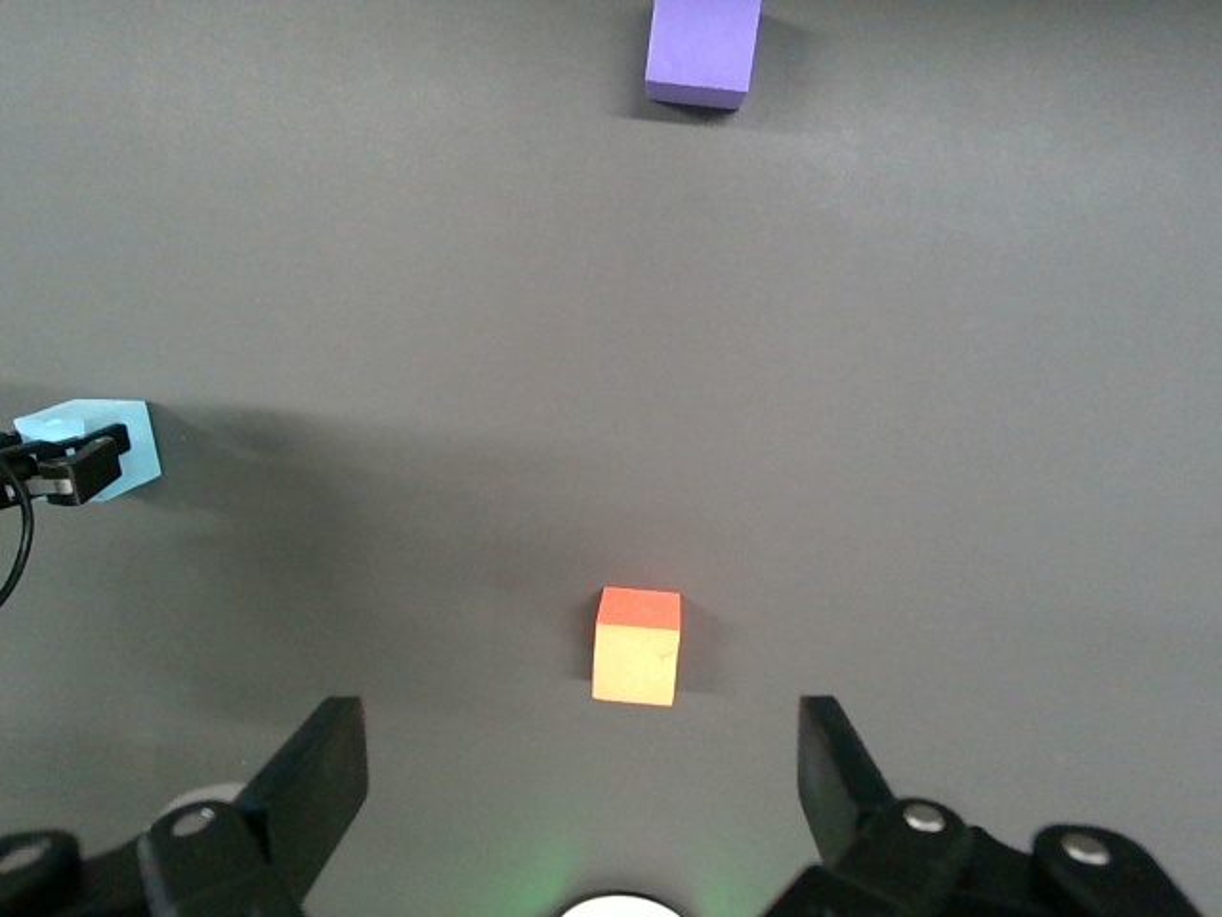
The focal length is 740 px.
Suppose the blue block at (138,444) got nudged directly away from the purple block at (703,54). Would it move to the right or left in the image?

Left.

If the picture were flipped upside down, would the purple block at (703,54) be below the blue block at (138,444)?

Yes.

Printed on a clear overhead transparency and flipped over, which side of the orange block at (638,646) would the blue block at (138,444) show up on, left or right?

Right.

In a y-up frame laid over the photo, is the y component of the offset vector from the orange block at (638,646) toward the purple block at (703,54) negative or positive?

Positive.

